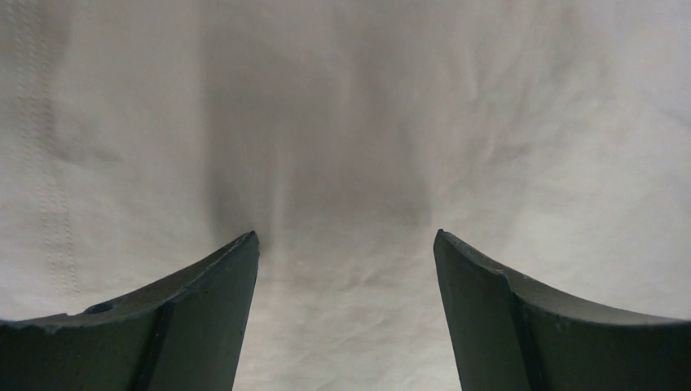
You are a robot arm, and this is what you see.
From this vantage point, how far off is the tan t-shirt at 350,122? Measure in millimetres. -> 137
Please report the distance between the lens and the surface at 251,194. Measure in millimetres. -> 143
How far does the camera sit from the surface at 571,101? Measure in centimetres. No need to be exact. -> 15
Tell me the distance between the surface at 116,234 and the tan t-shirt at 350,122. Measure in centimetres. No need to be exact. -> 10
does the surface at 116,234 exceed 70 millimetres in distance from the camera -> yes
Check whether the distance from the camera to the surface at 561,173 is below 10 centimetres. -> no
